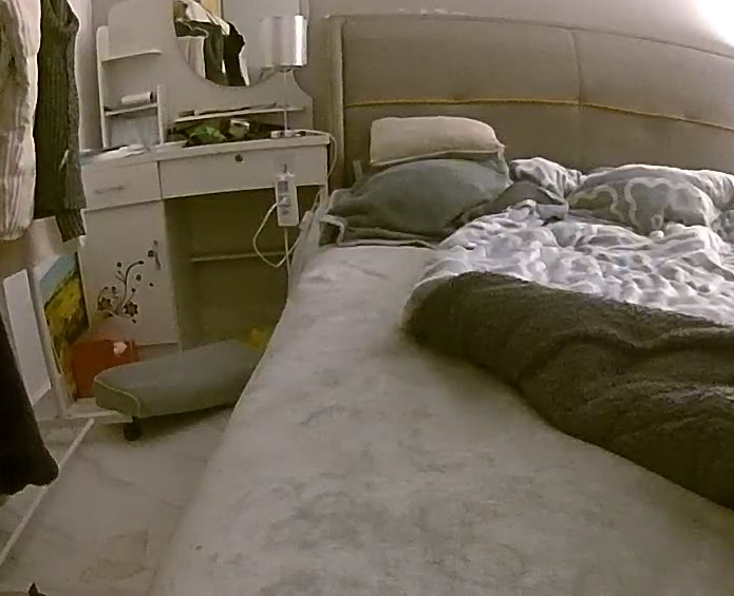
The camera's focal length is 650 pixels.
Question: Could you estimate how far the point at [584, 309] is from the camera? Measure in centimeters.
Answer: 58.0 cm.

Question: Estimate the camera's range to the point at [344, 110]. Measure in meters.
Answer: 1.872 m.

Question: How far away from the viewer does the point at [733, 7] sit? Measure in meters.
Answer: 1.921 m.

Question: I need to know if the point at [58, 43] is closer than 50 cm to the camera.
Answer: No.

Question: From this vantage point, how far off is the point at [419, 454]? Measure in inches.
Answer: 19.8 in.

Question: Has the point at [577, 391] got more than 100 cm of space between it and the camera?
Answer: No.

